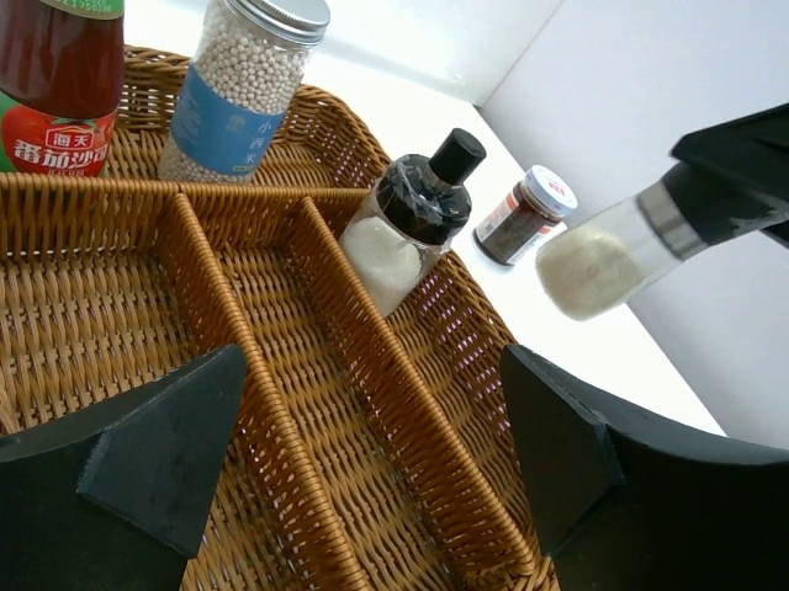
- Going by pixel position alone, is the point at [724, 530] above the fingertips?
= No.
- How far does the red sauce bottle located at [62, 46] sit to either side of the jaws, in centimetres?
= left 12.3
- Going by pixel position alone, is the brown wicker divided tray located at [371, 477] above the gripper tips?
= No.
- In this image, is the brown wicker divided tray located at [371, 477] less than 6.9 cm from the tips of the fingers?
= No.
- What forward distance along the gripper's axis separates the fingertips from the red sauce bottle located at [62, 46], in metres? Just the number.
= 0.115
